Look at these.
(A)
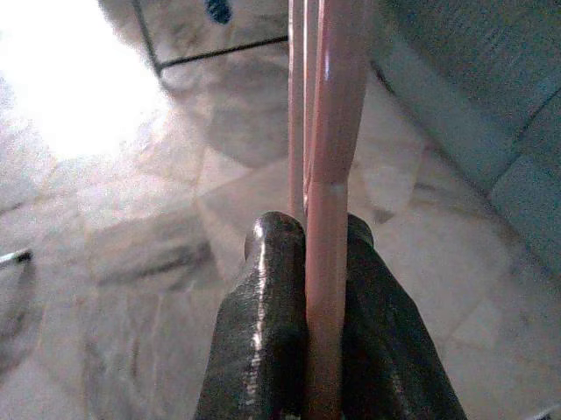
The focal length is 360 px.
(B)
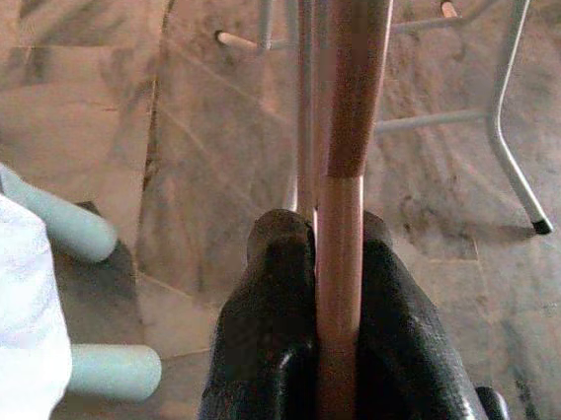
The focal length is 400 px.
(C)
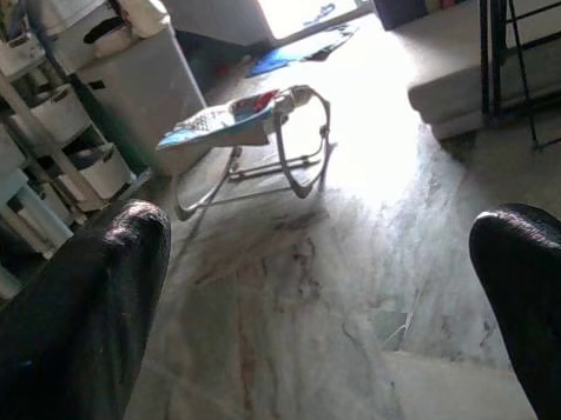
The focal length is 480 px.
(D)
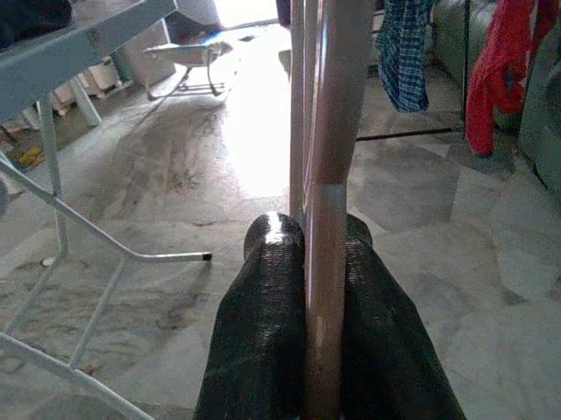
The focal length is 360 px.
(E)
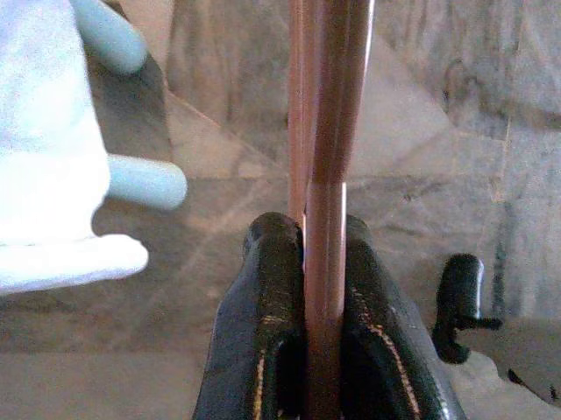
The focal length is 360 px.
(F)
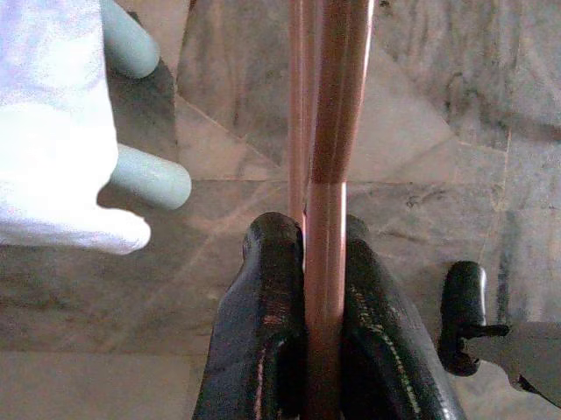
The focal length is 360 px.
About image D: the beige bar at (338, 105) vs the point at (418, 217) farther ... the point at (418, 217)
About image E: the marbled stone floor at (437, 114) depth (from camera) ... 63 cm
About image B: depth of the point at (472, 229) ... 73 cm
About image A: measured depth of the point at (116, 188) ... 92 cm
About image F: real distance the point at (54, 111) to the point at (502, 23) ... 75 cm
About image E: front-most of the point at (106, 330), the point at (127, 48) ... the point at (127, 48)
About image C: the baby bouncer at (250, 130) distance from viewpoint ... 135 cm
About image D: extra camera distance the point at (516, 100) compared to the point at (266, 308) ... 86 cm
